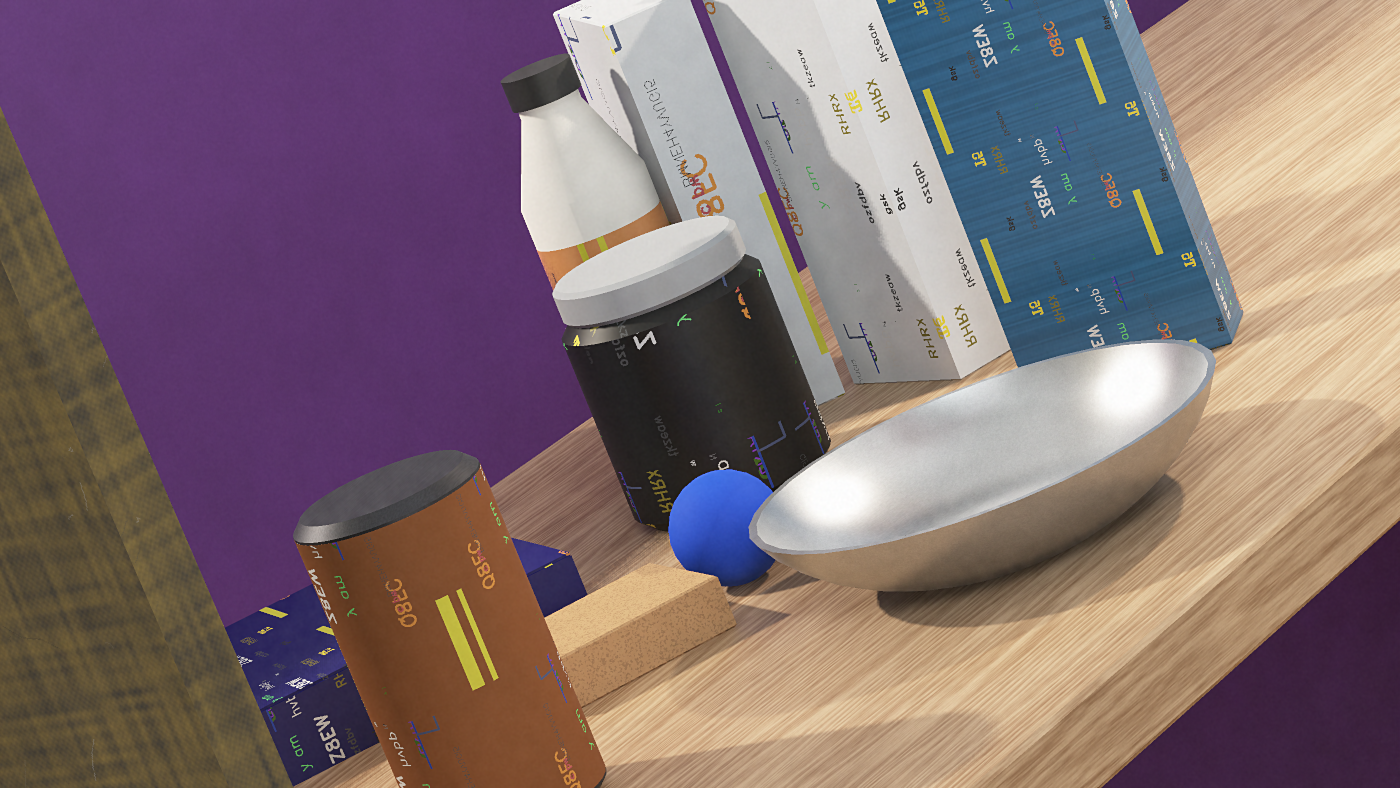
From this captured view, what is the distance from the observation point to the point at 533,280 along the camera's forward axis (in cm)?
256.3

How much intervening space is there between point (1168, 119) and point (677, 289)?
197 millimetres

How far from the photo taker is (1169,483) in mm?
1775

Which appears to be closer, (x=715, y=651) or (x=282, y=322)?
(x=715, y=651)

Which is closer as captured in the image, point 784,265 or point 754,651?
point 754,651

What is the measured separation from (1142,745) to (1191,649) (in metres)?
0.04

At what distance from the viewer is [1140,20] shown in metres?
2.97

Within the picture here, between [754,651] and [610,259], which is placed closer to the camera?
[754,651]

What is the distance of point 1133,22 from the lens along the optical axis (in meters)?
1.92

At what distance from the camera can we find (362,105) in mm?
2489

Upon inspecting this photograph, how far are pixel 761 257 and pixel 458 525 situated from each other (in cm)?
43.3

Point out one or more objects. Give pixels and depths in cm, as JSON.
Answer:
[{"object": "bowl", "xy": [989, 468], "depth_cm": 184.0}, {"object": "jar", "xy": [687, 364], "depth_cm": 193.6}]

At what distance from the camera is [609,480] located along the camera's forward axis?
208.7 centimetres

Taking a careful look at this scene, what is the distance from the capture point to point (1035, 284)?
1928 millimetres

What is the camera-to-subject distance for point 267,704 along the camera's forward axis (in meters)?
1.83

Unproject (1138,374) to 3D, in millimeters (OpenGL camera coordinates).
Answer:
(157, 7, -1821)

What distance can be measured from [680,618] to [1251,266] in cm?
33.9

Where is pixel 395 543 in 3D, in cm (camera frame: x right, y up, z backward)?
(-9.8, -4.8, -163.9)
